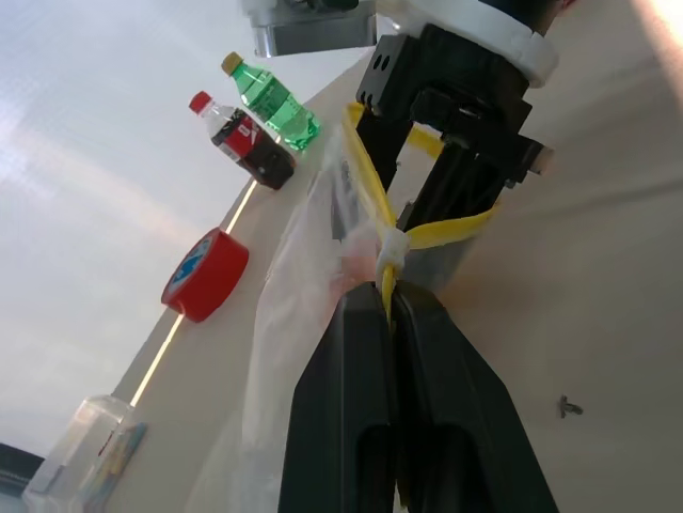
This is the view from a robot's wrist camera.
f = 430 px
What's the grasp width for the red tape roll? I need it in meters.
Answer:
Approximately 0.103 m.
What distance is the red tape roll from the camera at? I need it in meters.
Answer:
Approximately 0.479 m.
